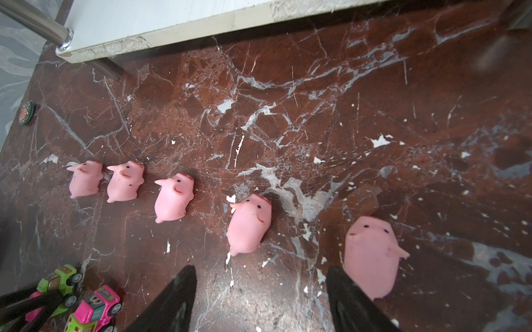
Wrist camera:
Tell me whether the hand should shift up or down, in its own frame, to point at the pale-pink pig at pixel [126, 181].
Down.
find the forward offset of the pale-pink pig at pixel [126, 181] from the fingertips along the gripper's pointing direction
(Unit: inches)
4.9 in.
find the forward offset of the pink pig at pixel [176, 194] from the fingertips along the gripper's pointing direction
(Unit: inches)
3.5 in.
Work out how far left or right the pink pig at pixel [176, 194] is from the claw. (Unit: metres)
0.077 m to the left.
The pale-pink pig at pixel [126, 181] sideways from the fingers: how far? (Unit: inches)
5.9 in to the left.
